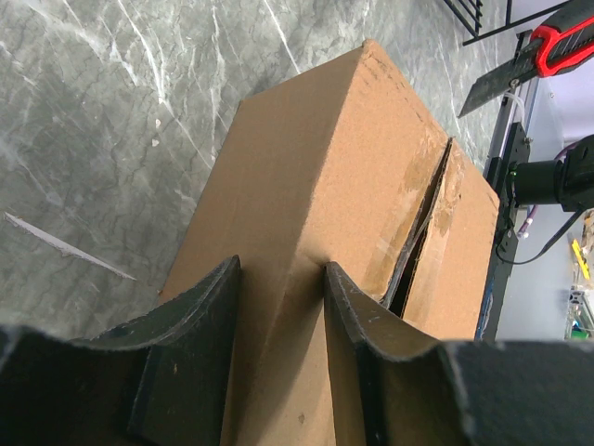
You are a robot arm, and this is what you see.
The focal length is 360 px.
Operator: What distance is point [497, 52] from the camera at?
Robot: The distance between the lens and point [497, 52] is 0.525 metres.
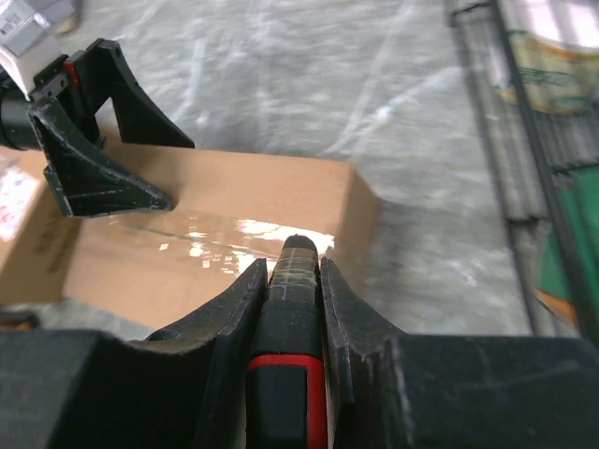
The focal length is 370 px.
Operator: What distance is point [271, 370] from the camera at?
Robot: The distance between the lens and point [271, 370] is 0.092 metres.
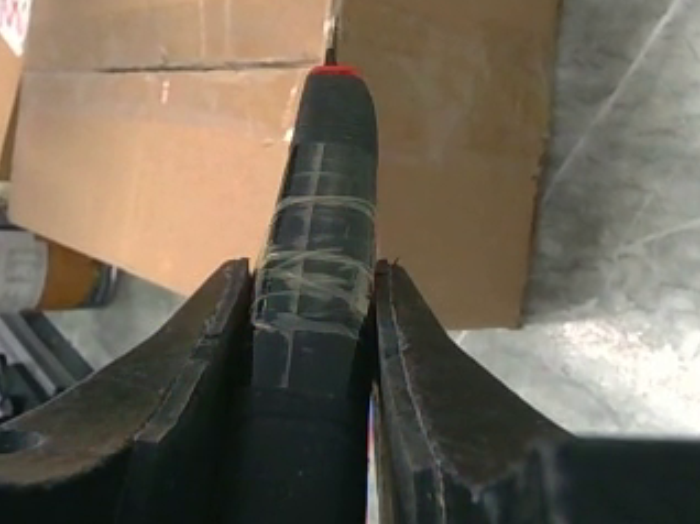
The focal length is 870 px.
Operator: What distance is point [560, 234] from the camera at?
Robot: The distance between the lens and point [560, 234] is 0.309 metres.
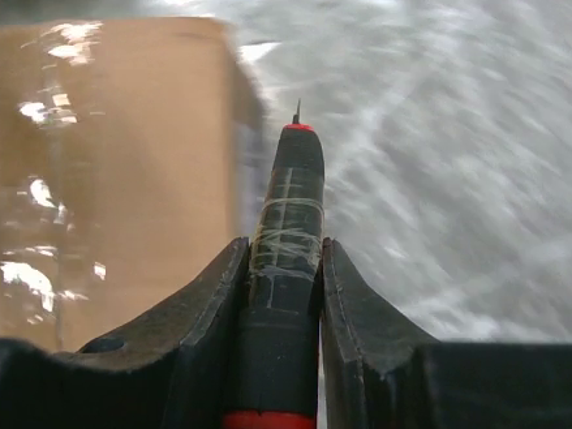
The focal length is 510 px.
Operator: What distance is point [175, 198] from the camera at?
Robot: The distance between the lens and point [175, 198] is 0.231 metres.
